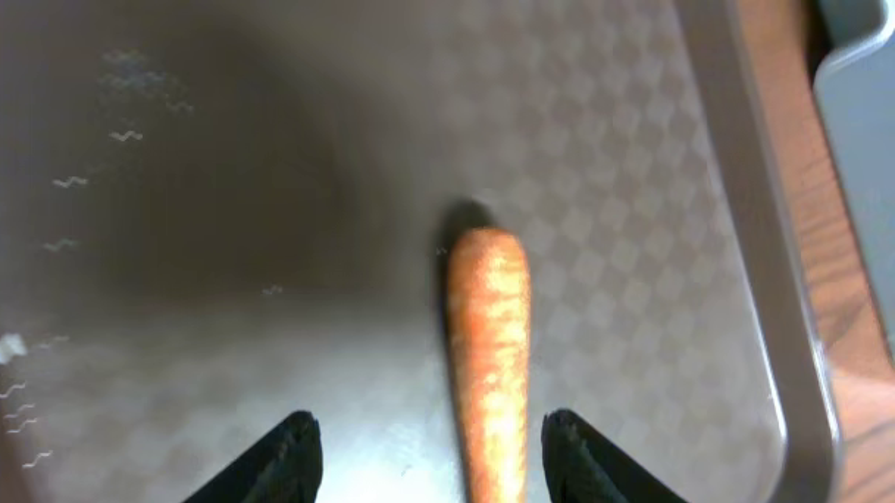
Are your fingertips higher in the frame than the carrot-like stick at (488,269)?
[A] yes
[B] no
[B] no
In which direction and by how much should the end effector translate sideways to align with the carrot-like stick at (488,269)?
right by 2.0cm
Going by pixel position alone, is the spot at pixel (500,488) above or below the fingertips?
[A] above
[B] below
[B] below
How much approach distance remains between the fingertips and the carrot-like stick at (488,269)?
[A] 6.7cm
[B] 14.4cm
[A] 6.7cm
